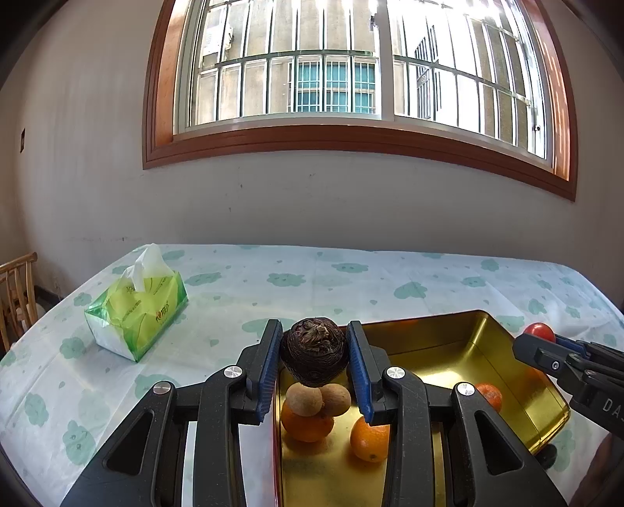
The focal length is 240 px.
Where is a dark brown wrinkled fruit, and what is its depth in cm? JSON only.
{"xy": [314, 357], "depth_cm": 10.3}
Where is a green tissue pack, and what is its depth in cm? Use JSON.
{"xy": [137, 312], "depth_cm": 21.8}
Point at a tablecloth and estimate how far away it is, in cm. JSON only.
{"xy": [351, 281], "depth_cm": 40.0}
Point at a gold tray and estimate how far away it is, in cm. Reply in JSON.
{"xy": [464, 353], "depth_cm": 23.2}
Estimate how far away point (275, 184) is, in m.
0.604
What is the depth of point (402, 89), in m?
0.629
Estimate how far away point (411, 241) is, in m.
0.619
